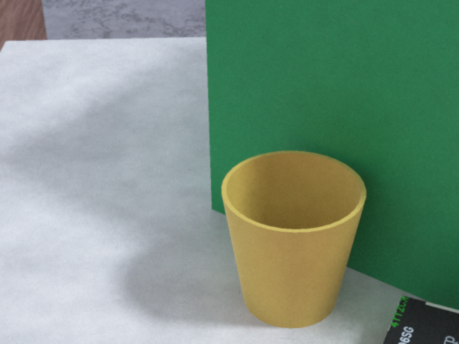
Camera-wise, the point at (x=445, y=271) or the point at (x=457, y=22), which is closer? The point at (x=457, y=22).
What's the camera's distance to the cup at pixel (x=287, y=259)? Around 49.9 cm.
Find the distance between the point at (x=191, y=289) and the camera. Around 57.8 cm.
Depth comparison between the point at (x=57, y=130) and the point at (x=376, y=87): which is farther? The point at (x=57, y=130).
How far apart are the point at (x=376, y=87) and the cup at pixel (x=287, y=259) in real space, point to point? Around 11.9 cm.
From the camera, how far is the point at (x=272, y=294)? Around 52.5 cm.
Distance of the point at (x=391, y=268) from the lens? Around 57.0 cm.
